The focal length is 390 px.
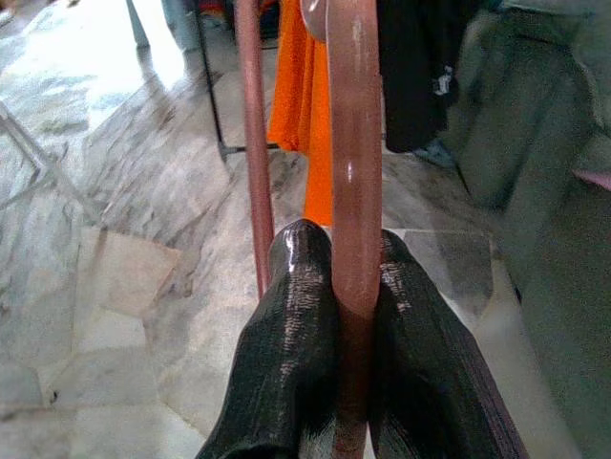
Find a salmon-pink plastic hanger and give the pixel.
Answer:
(353,143)

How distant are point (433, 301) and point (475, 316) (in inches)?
34.49

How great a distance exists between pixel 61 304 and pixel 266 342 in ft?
3.520

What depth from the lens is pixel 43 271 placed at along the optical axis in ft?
3.291

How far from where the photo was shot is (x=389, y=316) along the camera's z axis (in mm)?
63

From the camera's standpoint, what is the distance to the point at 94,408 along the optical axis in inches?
31.38

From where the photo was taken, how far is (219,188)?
3.727ft

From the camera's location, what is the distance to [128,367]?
838 mm

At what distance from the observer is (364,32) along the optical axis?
2.59 inches

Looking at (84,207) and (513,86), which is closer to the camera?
(513,86)

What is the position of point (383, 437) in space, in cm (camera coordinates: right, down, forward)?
(1.3, 3.4, 6.1)

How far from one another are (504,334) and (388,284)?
0.887 m

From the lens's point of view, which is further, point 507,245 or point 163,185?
point 163,185

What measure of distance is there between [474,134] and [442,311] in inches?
37.82

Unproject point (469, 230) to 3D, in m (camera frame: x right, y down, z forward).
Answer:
(0.414, 0.013, 0.971)

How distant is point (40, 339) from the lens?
889 mm

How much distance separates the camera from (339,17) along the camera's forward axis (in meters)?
0.066

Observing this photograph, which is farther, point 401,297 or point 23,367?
point 23,367
